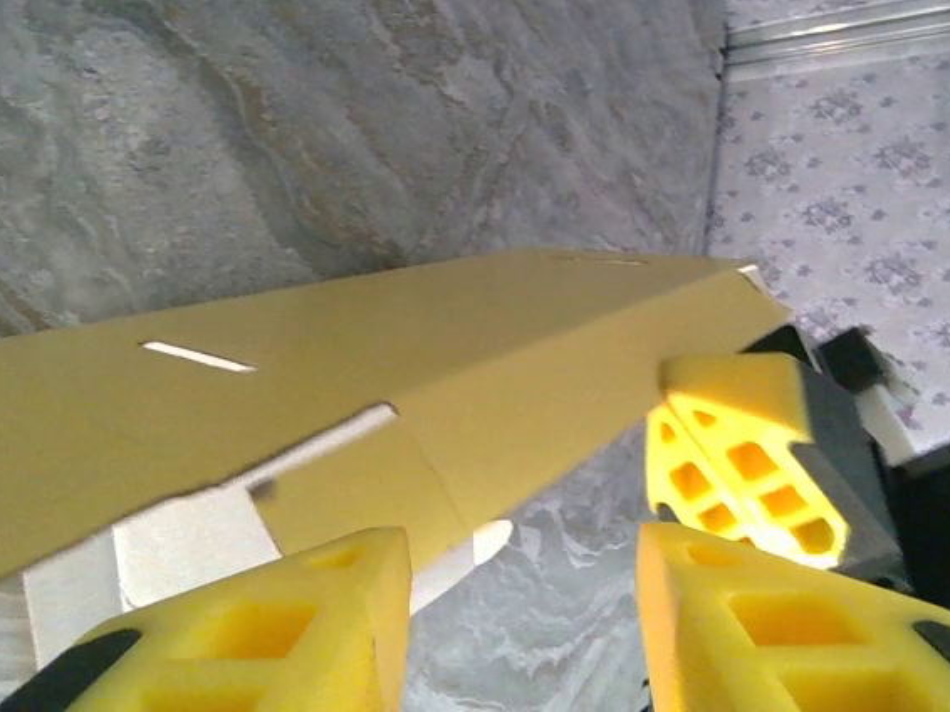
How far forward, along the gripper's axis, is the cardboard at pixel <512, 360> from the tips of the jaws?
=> 6.2 cm
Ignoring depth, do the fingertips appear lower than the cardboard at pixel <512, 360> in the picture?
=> yes
